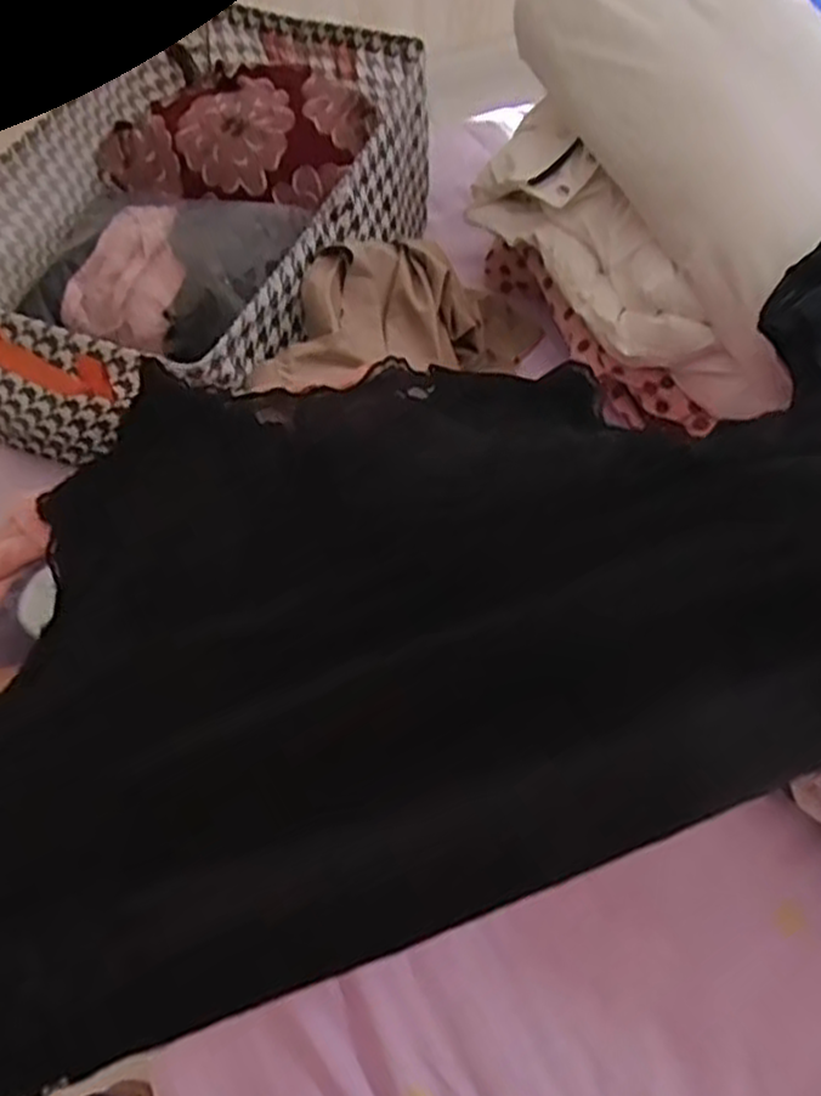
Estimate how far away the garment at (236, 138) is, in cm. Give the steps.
Endpoints: (116, 123), (366, 143)
Actual span ≈ 25.5 cm
Apparent span = √((366 − 116)² + (143 − 123)²) = 251 px
Focal length ≈ 840 px
Distance from the camera = focal length × actual span / apparent span = 840 × 25.5 / 251 = 85.3 cm
